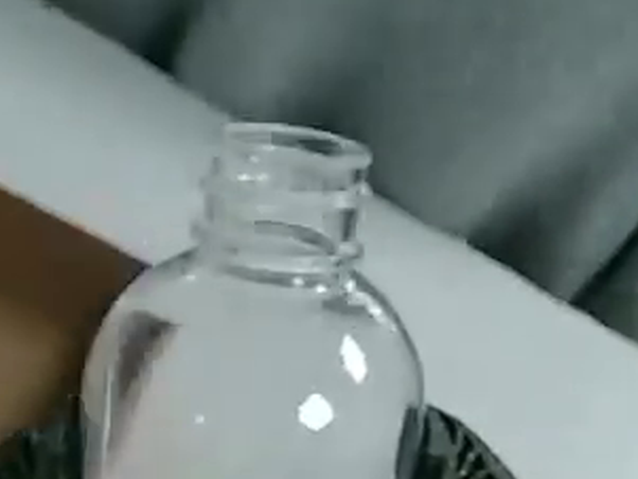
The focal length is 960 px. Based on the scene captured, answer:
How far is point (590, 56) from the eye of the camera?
1.577 feet

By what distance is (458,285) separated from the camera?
53.5 cm

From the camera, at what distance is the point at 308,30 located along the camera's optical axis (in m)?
0.520

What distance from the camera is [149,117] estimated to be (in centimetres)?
54.1

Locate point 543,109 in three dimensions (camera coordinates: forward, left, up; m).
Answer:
(0.501, -0.113, 0.065)

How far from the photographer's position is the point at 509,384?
1.614 ft

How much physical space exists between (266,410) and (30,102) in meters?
0.430

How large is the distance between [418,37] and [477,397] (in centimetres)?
18.6

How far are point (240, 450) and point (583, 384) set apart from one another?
1.396 ft

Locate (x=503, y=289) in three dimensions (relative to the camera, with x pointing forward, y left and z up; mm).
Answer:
(549, -103, -28)

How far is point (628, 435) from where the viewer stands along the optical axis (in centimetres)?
49.7

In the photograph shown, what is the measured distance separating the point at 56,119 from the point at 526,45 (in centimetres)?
24.5

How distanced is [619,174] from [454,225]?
0.094 m

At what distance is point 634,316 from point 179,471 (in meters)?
0.483

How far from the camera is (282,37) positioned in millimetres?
525

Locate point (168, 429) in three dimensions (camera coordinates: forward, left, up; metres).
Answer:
(0.117, 0.019, -0.024)

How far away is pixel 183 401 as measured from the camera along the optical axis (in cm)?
11.7

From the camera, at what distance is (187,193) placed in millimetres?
505
